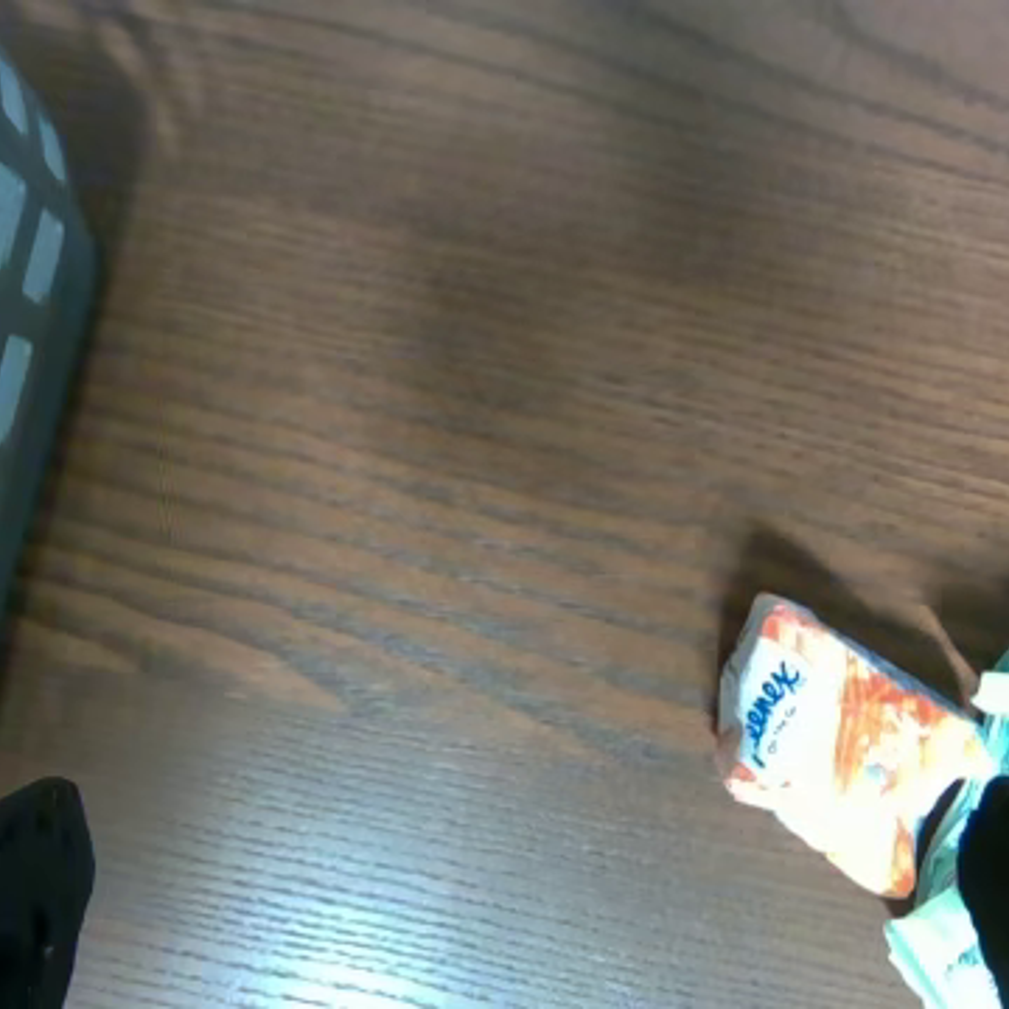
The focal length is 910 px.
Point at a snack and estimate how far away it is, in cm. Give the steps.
Position in the image: (847, 746)
Endpoints: (782, 823), (888, 662)
Size in the image = √((888 - 782)² + (823 - 662)²) = 193 px
Actual size ≈ 4.8 cm
Distance = focal length × actual size / size in the image = 910 × 4.8 / 193 = 22.6 cm
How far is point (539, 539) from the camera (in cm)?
26.1
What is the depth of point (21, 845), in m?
0.084
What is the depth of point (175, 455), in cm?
26.2
